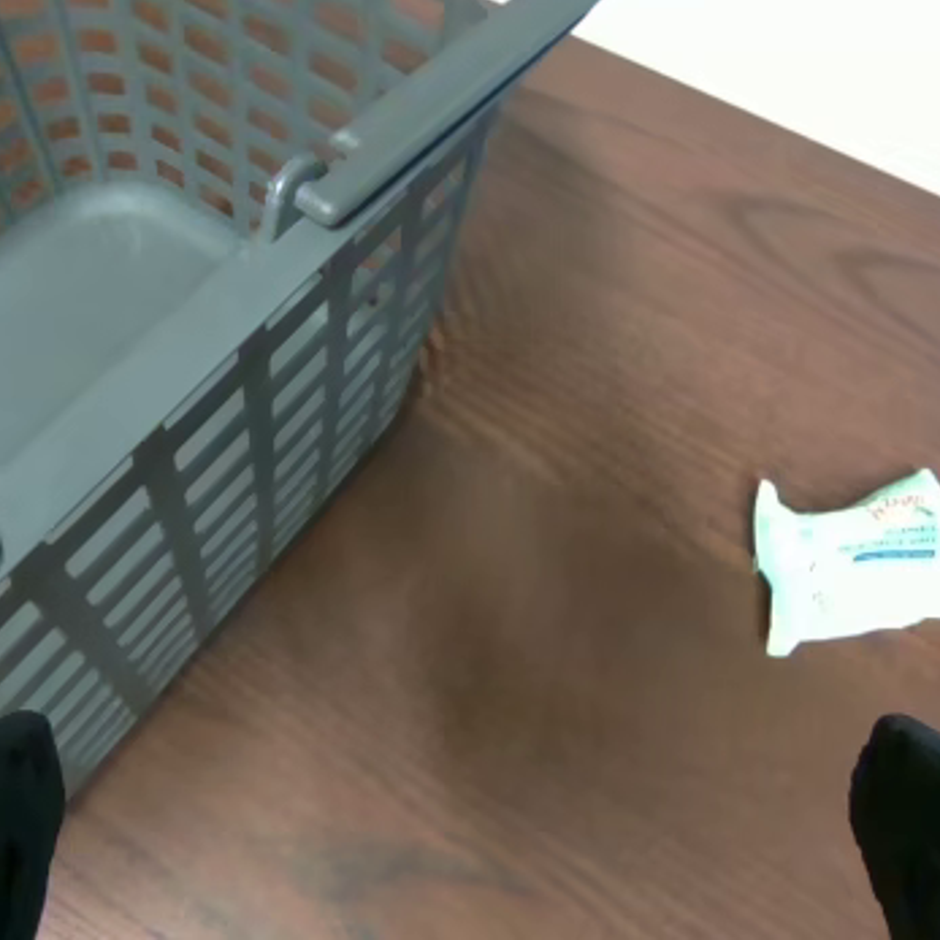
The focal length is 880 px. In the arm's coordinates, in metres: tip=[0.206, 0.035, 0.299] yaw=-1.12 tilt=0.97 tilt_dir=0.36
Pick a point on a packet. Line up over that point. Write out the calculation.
Packet: pixel (868, 572)
Where the gripper would land: (350, 899)
Error right in the picture ≈ 0.243 m
Error up in the picture ≈ 0.144 m
Picture right, in the arm's axes = (cos(yaw), sin(yaw)) = (cos(-1.12), sin(-1.12)) = (0.436, -0.900)
Picture up, in the arm's axes = (-sin(yaw), cos(yaw)) = (0.900, 0.436)
Move = error right × picture right + error up × picture up = 0.243 × (0.436, -0.900) + 0.144 × (0.900, 0.436) = (0.236, -0.156) m
Goal = tip + move = (0.206, 0.035) + (0.236, -0.156) = (0.442, -0.121) m
Length of the move = √(0.236² + (-0.156)²) = 0.283 m
Lined up already (within 0.02 m)? 0.283 ≥ 0.02, so no
